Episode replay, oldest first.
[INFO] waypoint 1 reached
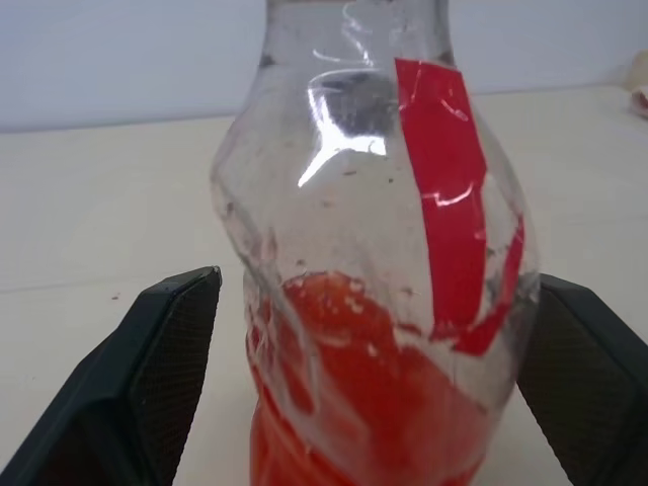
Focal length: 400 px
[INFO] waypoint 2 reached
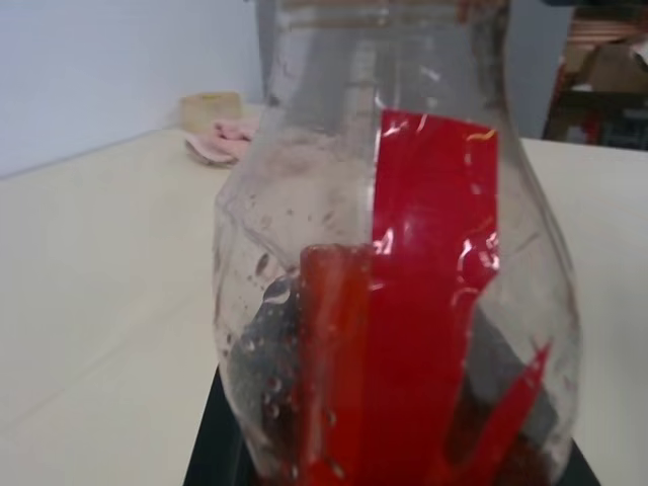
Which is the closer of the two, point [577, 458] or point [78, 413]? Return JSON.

{"value": "point [577, 458]"}

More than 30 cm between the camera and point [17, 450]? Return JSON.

{"value": false}

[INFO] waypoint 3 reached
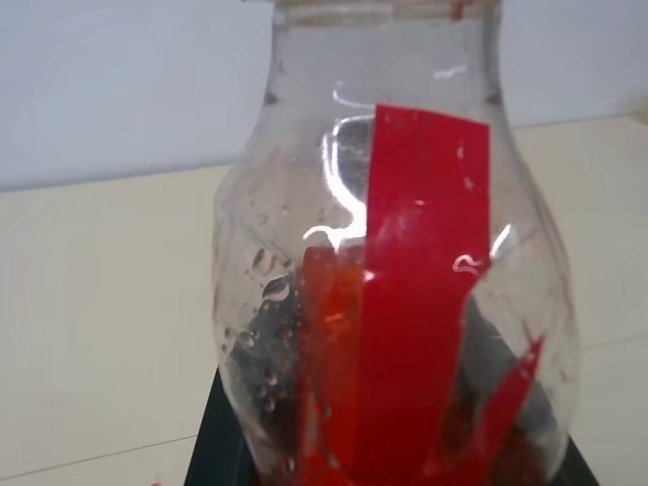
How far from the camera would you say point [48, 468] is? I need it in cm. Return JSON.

{"value_cm": 19.3}

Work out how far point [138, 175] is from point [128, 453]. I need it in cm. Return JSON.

{"value_cm": 40.1}

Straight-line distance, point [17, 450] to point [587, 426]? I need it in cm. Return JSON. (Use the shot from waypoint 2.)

{"value_cm": 27.9}

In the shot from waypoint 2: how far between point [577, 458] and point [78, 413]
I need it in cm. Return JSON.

{"value_cm": 23.0}

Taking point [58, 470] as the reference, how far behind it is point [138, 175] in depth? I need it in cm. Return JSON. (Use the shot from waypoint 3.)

{"value_cm": 32.4}

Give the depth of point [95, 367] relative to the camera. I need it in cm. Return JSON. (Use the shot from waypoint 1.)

{"value_cm": 6.0}

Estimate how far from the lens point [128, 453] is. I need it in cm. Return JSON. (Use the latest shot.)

{"value_cm": 19.6}

